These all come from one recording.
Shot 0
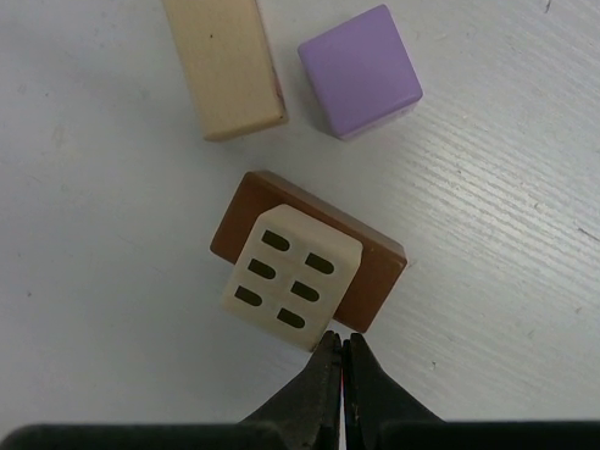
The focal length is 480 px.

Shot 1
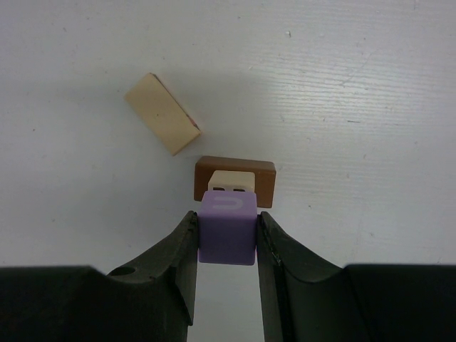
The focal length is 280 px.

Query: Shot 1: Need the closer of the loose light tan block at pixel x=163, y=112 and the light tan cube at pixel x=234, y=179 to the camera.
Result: light tan cube
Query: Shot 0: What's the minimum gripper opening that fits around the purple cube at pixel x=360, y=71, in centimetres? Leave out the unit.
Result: 3.0
